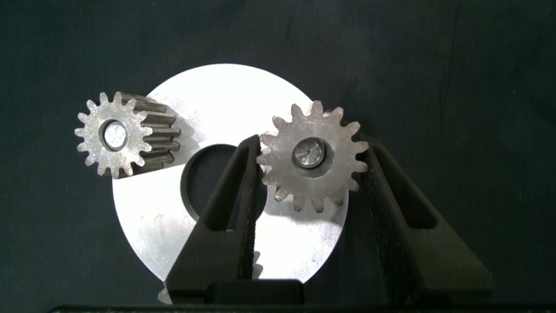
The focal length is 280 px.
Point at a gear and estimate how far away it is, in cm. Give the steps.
Pixel: (309, 153)
Edges: (309, 198), (317, 100)
Apparent size = √((317 - 309)² + (198 - 100)²) = 98 px
Physical size ≈ 3.5 cm
Depth = focal length · physical size / apparent size = 280 · 3.5 / 98 = 10.0 cm
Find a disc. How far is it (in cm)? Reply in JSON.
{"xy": [227, 98], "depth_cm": 15.0}
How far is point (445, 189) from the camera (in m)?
0.15
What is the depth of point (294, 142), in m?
0.10
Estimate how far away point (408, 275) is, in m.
0.07
